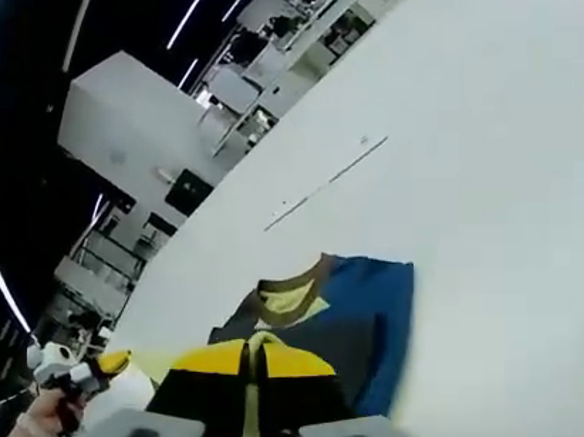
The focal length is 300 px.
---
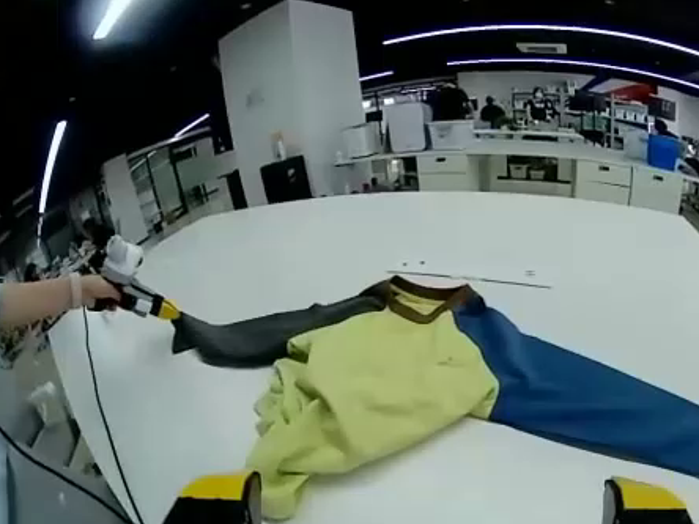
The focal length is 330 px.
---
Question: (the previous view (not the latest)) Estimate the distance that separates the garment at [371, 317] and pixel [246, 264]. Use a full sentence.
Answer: The direct distance between the garment at [371, 317] and pixel [246, 264] works out to 350 mm.

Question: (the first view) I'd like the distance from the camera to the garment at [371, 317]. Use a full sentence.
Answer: From the lens, the garment at [371, 317] is about 235 mm away.

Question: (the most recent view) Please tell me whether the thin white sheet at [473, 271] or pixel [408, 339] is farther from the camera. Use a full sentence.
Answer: Given the thin white sheet at [473, 271] and pixel [408, 339], the farther one from the lens is the thin white sheet at [473, 271].

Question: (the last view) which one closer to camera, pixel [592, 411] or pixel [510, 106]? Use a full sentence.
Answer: Of pixel [592, 411] and pixel [510, 106], the shallower in depth is pixel [592, 411].

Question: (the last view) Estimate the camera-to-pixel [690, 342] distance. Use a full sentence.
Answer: Pixel [690, 342] appears at a camera distance of 254 mm.

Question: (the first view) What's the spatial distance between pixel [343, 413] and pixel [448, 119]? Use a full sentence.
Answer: From pixel [343, 413] to pixel [448, 119] it is 339 mm.

